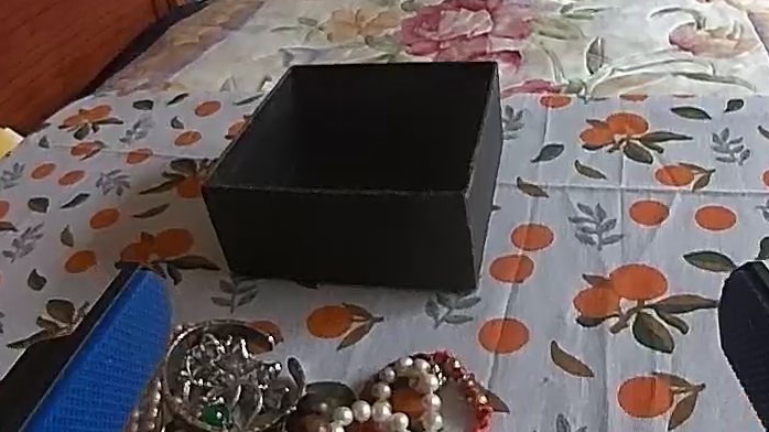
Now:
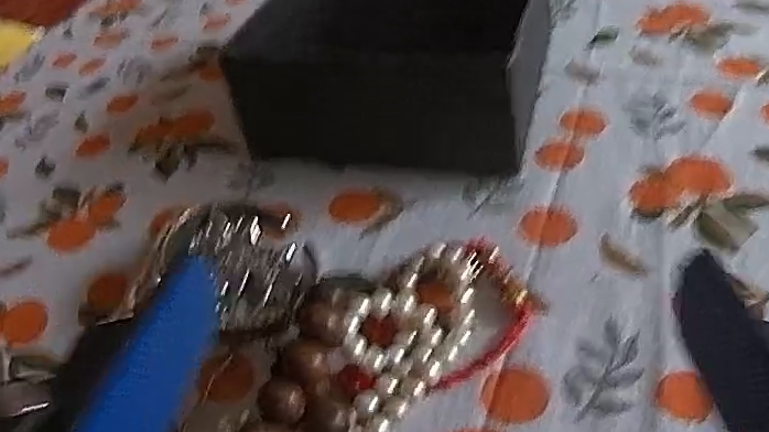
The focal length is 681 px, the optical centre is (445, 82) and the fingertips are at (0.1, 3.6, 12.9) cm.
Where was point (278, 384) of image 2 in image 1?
out of view
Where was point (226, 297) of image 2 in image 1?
[222, 407]
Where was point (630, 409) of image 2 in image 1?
out of view
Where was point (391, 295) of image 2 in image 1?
[369, 405]
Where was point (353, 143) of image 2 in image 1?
[324, 265]
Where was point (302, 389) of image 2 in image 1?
out of view
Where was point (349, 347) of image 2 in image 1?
out of view
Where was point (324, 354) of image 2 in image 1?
out of view
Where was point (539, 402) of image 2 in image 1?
out of view
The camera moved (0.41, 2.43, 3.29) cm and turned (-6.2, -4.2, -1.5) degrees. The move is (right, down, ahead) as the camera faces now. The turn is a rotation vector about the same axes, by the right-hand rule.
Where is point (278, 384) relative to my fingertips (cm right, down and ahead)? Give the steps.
Match in image 1: out of view, so can't triangulate
Estimated depth ≈ 17.9 cm
Right of the camera ≈ -4.8 cm
Down from the camera ≈ 8.7 cm
From the fingertips = (right, down, depth) − fingertips = (-4.8, 8.7, 17.9) − (0.1, 3.6, 12.9) = (-4.9, 5.1, 5.0) cm
Is that point where the fingertips would close? no
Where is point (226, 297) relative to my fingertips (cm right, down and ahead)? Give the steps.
Match in image 1: (222, 407)
Lens distortion: too large to triangulate
Estimated depth ≈ 22.0 cm
Right of the camera ≈ -7.6 cm
Down from the camera ≈ 7.5 cm
From the fingertips = (right, down, depth) − fingertips = (-7.6, 7.5, 22.0) − (0.1, 3.6, 12.9) = (-7.7, 3.9, 9.1) cm
Is that point where the fingertips would close? no
